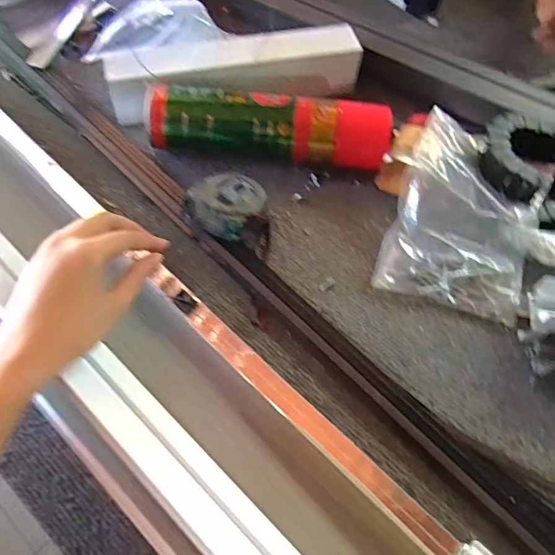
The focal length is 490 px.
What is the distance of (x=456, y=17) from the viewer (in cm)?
68.8

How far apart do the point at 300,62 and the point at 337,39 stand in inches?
2.09

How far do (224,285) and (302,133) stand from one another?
0.173 meters

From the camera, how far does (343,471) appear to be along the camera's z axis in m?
0.358

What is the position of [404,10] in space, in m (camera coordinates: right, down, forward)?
(0.185, -0.387, 0.707)

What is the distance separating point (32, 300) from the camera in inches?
13.42

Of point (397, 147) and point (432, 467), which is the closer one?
point (432, 467)

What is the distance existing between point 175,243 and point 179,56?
214 mm

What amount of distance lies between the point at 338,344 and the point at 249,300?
92 mm

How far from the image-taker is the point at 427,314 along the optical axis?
0.455m

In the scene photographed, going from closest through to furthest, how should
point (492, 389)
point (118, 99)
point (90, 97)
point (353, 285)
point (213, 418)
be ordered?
point (213, 418) < point (492, 389) < point (353, 285) < point (118, 99) < point (90, 97)

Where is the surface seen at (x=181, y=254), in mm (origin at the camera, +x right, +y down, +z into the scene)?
(-95, -23, 478)

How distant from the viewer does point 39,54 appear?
62.1 cm

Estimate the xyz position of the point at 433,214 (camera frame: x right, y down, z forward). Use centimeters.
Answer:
(15.0, -6.1, 46.9)

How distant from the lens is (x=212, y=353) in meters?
0.402

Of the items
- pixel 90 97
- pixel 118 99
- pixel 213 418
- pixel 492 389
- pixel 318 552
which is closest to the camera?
pixel 318 552

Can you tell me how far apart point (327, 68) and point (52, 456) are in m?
0.490

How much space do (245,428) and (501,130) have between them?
391 mm

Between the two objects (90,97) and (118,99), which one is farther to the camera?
(90,97)

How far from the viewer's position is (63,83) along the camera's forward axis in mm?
602

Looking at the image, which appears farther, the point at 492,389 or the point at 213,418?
the point at 492,389

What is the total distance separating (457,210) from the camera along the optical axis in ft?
1.549

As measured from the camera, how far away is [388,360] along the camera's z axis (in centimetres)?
43.3
